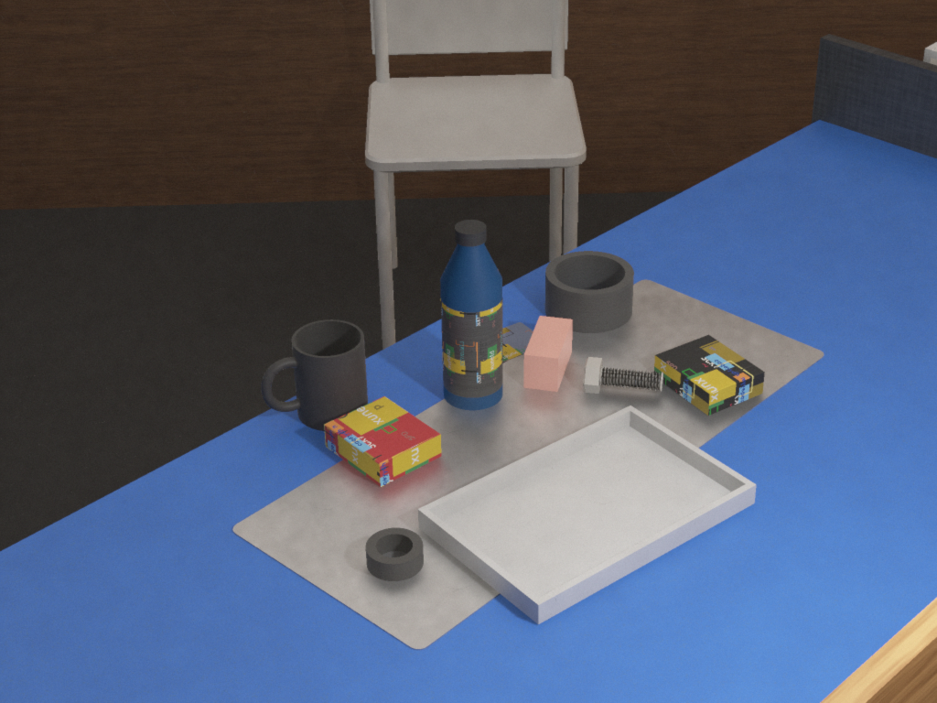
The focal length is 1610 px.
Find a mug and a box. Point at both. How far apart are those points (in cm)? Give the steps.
Mug: at (322, 374), depth ≈ 153.8 cm
Box: at (382, 440), depth ≈ 150.9 cm
Gap in the image plane ≈ 8.5 cm
Depth gap = 153.8 − 150.9 = 2.9 cm
Straight-line distance = √(gap in the image plane² + depth gap²) = √(8.5² + 2.9²) = 9.0 cm
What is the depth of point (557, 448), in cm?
150.9
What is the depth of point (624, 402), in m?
1.605
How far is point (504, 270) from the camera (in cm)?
372.5
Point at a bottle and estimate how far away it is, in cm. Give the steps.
Pixel: (471, 322)
Edges: (441, 315), (502, 314)
Size in pixels = √((502 − 441)² + (315 − 314)²) = 61 px
Physical size ≈ 5.8 cm
Distance from the camera = focal length × physical size / size in pixels = 1610 × 5.8 / 61 = 153.1 cm
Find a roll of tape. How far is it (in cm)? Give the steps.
Pixel: (394, 565)
Edges: (366, 554), (423, 554)
Size in pixels = 423 − 366 = 57 px
Physical size ≈ 4.9 cm
Distance from the camera = focal length × physical size / size in pixels = 1610 × 4.9 / 57 = 138.4 cm
